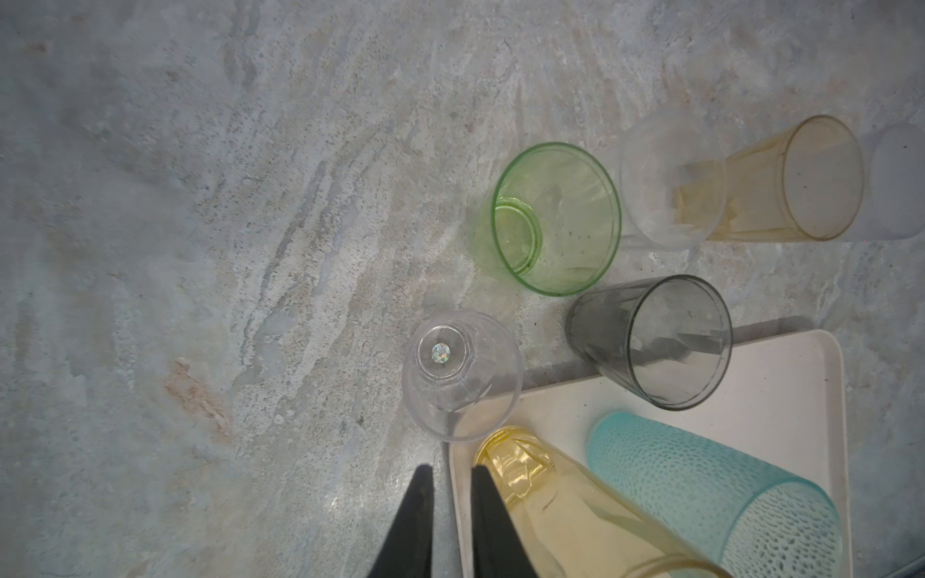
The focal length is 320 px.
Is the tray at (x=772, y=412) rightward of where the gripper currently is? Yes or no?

Yes

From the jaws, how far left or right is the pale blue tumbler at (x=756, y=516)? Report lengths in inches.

Right 5.4 in

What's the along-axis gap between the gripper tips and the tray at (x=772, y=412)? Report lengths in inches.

~6.2 in

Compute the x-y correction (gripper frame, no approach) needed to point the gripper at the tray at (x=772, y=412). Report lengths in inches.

Right 11.5 in, then down 5.4 in

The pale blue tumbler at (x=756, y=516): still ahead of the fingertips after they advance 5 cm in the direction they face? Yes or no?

No

